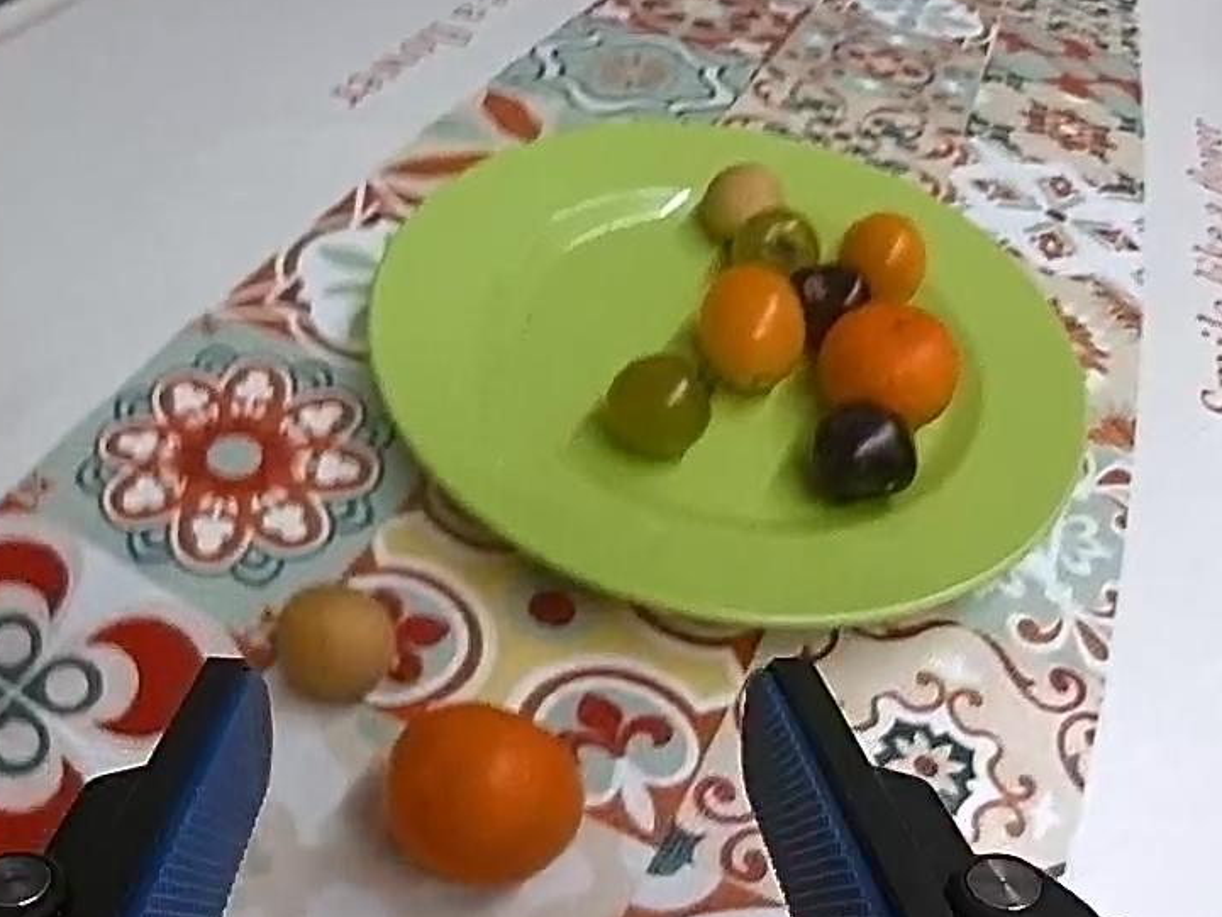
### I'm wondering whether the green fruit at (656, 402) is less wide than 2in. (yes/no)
Yes

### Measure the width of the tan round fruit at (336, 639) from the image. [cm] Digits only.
2.7

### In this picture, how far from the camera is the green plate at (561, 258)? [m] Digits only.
0.344

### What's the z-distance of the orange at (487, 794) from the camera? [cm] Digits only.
18.2

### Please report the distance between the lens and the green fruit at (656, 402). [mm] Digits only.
269

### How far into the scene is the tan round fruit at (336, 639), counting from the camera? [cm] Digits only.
22.0

